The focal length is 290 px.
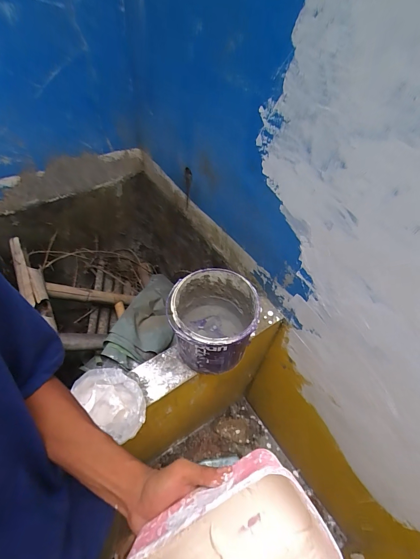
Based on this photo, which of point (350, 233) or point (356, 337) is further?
point (356, 337)

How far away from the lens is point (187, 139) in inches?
40.16

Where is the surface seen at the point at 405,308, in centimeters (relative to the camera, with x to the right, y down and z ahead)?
(32.1, 4.8, 48.3)

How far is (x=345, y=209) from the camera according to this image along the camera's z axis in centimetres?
50.3

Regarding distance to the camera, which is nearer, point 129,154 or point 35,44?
point 35,44

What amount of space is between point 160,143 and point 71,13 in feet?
1.398

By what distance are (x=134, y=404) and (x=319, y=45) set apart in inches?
26.89

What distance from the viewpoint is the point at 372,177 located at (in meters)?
0.436

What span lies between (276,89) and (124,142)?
0.870 metres

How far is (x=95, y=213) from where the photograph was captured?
48.15 inches

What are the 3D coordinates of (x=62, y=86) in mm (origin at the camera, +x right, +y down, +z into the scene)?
(-458, -599, 912)

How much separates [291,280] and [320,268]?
0.351ft

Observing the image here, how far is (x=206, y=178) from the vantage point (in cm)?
103.9

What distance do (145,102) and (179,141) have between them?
17.1cm

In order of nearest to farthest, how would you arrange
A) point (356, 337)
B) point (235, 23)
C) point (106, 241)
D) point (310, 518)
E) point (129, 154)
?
point (310, 518)
point (235, 23)
point (356, 337)
point (129, 154)
point (106, 241)

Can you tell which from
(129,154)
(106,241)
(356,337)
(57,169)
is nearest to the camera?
(356,337)

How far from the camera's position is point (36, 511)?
32.3 cm

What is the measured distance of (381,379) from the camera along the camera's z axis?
23.62 inches

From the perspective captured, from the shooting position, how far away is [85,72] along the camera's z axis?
94.1 cm

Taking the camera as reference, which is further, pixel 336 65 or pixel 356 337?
pixel 356 337

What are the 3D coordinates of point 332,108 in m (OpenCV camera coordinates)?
(0.182, -0.253, 0.436)

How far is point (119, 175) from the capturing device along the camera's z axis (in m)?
1.161

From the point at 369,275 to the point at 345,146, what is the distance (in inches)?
8.73
